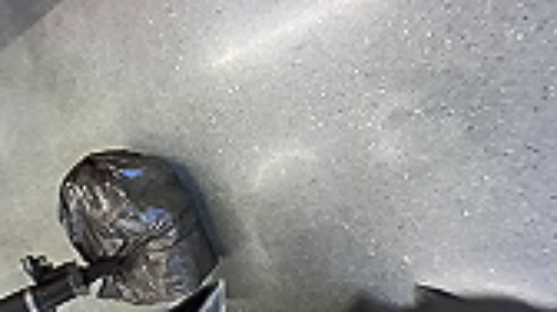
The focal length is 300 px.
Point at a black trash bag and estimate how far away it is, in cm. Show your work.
Location: (130, 220)
Edges: (83, 255), (191, 198)
Apparent size = sqrt((191 - 83)**2 + (255 - 198)**2) = 122 px
Real size ~ 25.2 cm
Distance = focal length * real size / apparent size = 300 * 25.2 / 122 = 62.0 cm
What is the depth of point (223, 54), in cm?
59.2
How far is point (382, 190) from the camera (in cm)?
50.8
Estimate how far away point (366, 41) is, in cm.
48.1
